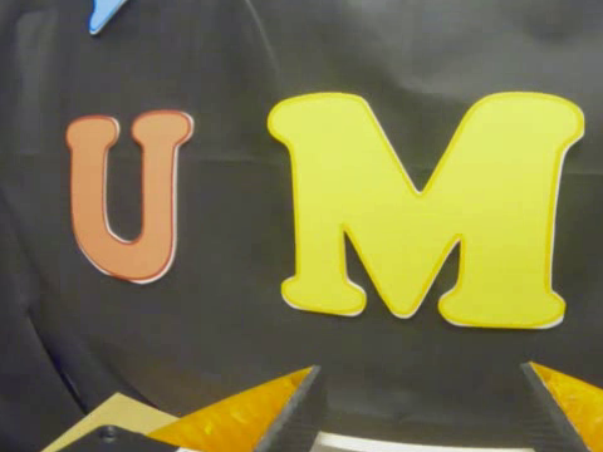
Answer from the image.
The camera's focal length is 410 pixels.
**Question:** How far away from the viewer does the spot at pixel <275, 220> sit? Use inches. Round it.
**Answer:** 19 inches

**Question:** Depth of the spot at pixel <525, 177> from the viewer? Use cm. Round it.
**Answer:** 35 centimetres

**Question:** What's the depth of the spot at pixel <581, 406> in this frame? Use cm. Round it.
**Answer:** 9 centimetres

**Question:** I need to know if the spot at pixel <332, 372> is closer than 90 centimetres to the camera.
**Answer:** Yes

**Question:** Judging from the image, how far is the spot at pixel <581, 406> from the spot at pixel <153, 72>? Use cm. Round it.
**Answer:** 64 centimetres

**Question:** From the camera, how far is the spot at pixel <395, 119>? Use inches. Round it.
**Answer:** 16 inches

